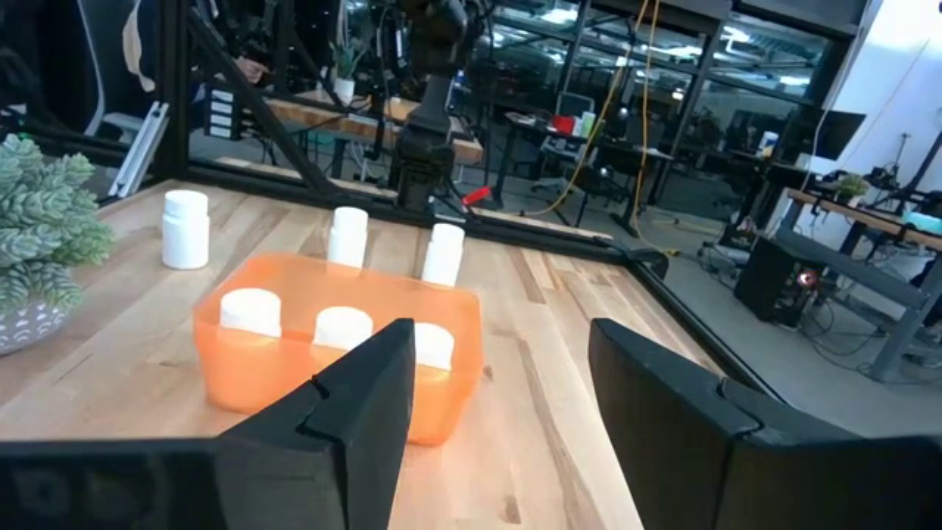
Find the basket and give the pixel. Answer: x=265, y=367
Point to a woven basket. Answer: Woven basket not visible.
